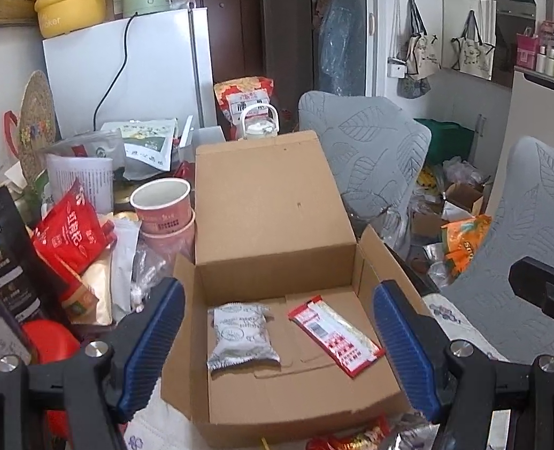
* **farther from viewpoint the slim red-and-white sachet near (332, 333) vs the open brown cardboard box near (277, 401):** The slim red-and-white sachet.
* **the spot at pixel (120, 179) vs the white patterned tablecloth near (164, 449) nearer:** The white patterned tablecloth near (164, 449).
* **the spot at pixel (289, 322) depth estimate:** 45.2 cm.
